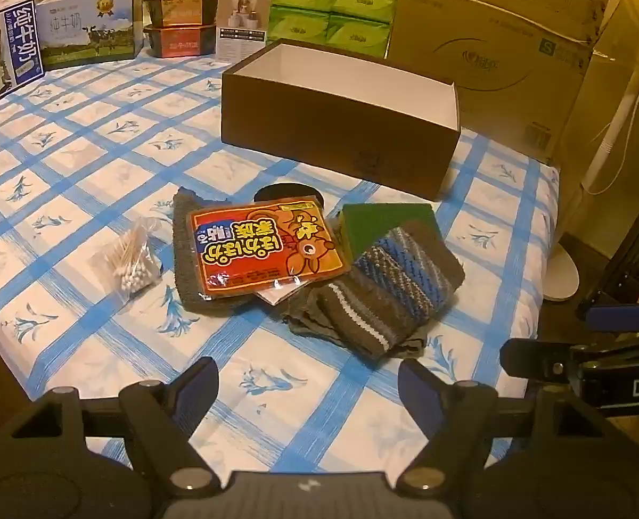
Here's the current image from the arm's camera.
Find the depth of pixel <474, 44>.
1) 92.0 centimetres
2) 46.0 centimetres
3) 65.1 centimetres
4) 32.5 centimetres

3

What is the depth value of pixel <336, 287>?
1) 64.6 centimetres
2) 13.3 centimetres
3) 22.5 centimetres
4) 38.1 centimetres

4

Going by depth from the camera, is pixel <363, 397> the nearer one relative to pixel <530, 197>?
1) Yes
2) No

1

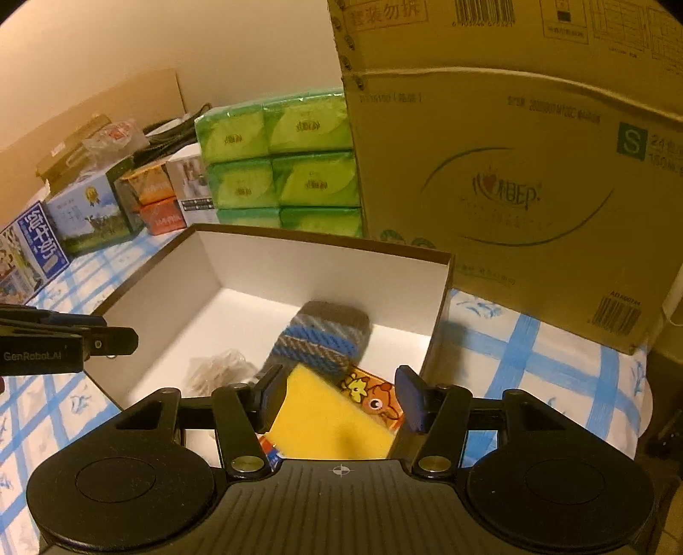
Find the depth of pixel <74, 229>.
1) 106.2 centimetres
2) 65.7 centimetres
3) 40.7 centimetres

2

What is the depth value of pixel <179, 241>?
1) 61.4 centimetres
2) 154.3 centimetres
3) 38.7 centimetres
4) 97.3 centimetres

3

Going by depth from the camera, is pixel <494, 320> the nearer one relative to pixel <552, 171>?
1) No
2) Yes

1

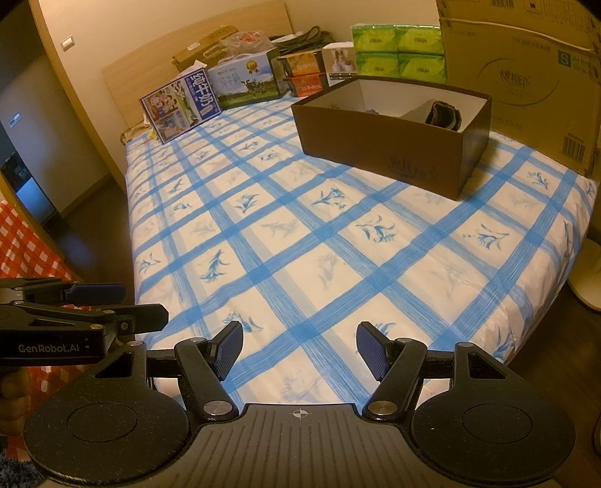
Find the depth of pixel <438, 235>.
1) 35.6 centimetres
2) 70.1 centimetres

1

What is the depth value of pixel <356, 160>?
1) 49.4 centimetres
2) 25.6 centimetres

1

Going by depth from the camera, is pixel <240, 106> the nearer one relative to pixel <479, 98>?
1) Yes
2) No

2

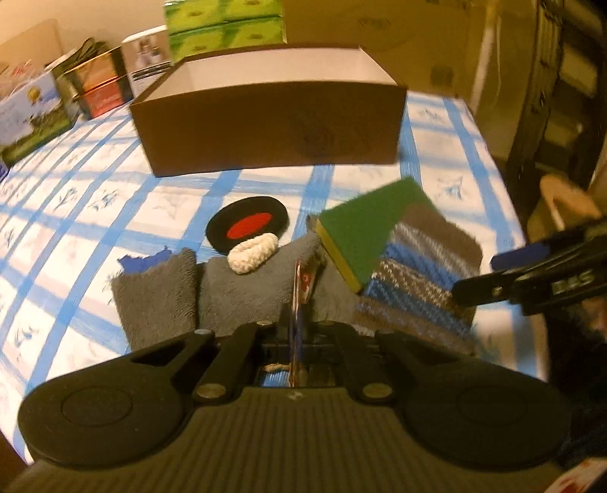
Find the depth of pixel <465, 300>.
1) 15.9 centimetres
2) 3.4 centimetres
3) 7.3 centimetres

1

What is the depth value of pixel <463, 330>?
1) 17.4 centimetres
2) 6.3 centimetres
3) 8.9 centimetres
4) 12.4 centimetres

1

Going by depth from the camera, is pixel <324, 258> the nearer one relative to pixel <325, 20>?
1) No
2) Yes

2

